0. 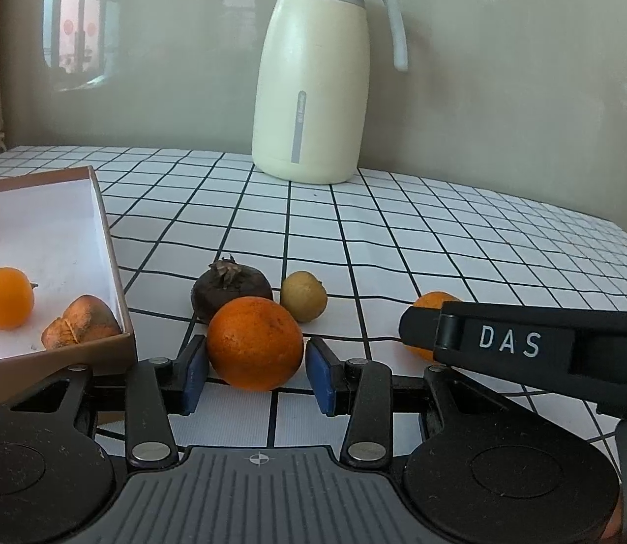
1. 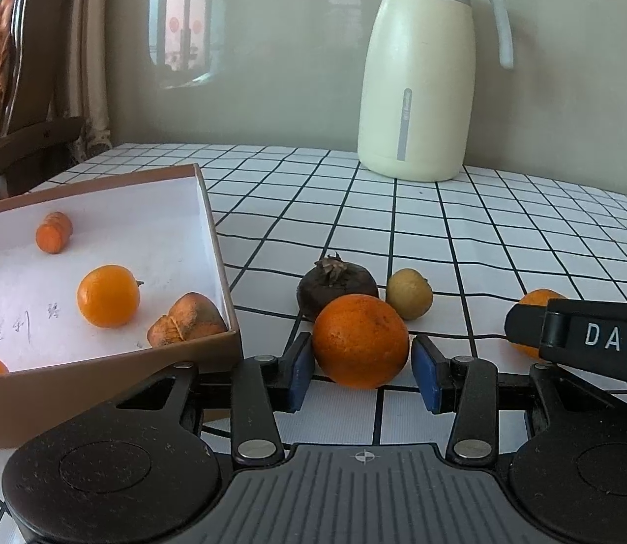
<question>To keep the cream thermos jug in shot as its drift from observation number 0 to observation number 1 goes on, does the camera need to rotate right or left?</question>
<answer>right</answer>
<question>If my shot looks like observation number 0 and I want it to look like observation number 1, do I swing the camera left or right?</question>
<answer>left</answer>
